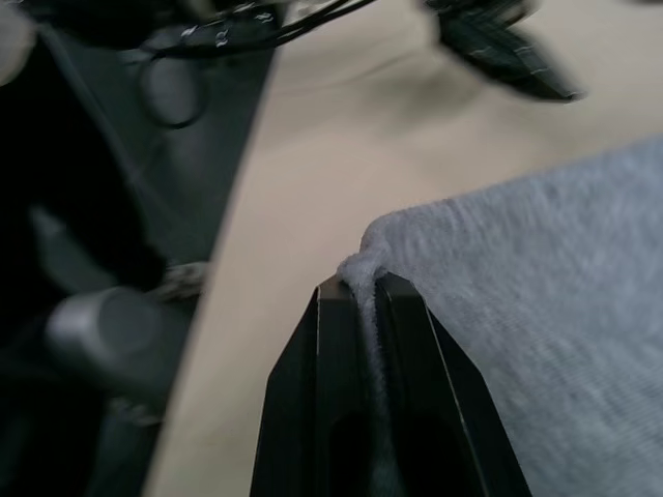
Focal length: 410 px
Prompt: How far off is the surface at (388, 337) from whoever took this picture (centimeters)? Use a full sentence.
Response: From where the picture was taken, the surface at (388, 337) is about 7.2 cm away.

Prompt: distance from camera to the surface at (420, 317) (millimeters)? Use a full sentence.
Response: The surface at (420, 317) appears at a camera distance of 73 mm.

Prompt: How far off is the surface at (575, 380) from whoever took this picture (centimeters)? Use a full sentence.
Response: The surface at (575, 380) is at a depth of 9.1 cm.

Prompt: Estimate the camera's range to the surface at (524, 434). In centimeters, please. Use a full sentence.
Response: The surface at (524, 434) lies at roughly 8.1 cm from the camera.

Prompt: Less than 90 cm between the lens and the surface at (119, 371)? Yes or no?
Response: yes

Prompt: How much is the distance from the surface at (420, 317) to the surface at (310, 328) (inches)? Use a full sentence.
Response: The 3D distance between the surface at (420, 317) and the surface at (310, 328) comes to 0.8 in.

